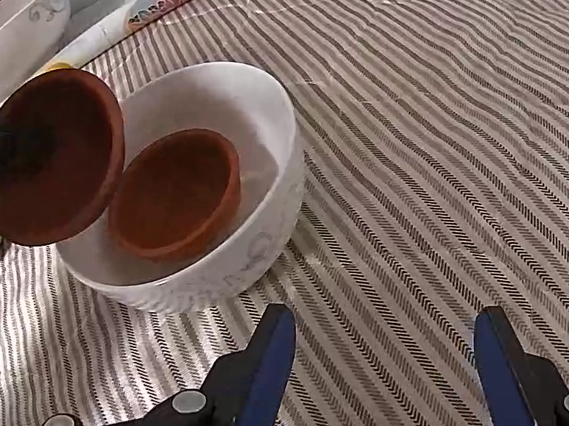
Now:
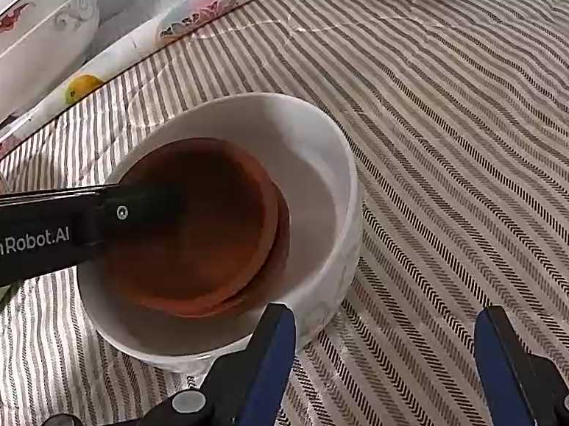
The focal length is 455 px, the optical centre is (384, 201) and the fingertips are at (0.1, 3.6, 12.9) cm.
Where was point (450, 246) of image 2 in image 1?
[389, 194]
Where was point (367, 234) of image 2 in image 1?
[311, 183]
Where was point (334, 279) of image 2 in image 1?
[277, 220]
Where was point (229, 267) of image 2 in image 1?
[184, 213]
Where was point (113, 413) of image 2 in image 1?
[87, 365]
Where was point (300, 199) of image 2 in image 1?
[249, 157]
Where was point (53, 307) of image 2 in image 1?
[31, 275]
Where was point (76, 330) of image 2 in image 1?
[53, 293]
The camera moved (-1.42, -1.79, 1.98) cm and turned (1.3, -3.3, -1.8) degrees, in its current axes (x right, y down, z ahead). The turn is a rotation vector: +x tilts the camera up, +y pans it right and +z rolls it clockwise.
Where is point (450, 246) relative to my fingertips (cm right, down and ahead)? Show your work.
Same point in image 1: (389, 194)
Lens distortion: small
Corrected for the turn = (389, 194) rotated by (-1.3, 3.3, 1.8) degrees = (415, 205)
Disparity in y = 205 - 246 = -41 px
Pixels from centre = 205 - 201 = 4 px
Depth = (focal length * move down - pixels from centre * move ahead) / disparity = (455 * (-1.79) - 4 * 1.98) / (-41) = (-814.45 - 7.92) / (-41) = -822.37 / (-41) = 20.1 cm
Right of the camera = (x - centre x) * depth / focal length = (450 - 384) * 20.1 / 455 = 2.9 cm
Down from the camera = (y - centre y) * depth / focal length = (246 - 201) * 20.1 / 455 = 2.0 cm
From the fingertips = (right, down, depth) - fingertips = (2.9, 2.0, 20.1) - (0.1, 3.6, 12.9) = (2.8, -1.6, 7.2) cm
Is that point where the fingertips would close? no
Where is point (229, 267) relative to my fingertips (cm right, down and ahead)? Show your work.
Same point in image 1: (184, 213)
Lens distortion: noticeable, but triangulation still works here
Corrected for the turn = (184, 213) rotated by (-1.3, 3.3, 1.8) degrees = (214, 217)
Disparity in y = 217 - 267 = -50 px
Pixels from centre = 217 - 201 = 16 px
Depth = (focal length * move down - pixels from centre * move ahead) / disparity = (455 * (-1.79) - 16 * 1.98) / (-50) = (-814.45 - 31.68) / (-50) = -846.13 / (-50) = 16.9 cm
Right of the camera ≈ -6.1 cm
Down from the camera ≈ 2.6 cm
From the fingertips = (right, down, depth) - fingertips = (-6.1, 2.6, 16.9) - (0.1, 3.6, 12.9) = (-6.2, -1.0, 4.0) cm
Is that point where the fingertips would close? no
